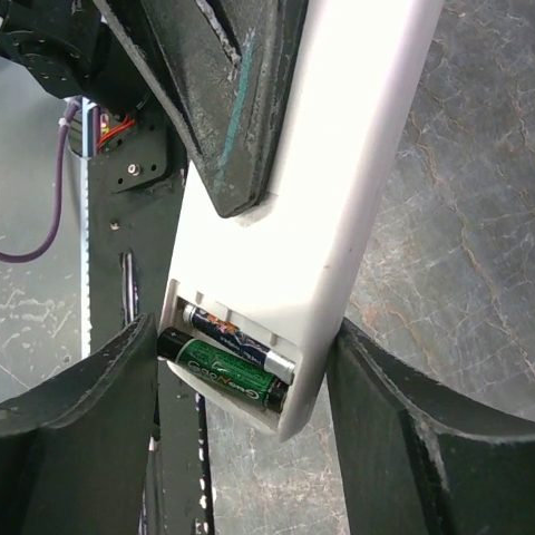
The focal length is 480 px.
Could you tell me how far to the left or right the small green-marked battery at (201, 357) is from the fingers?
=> 0.5 in to the left.
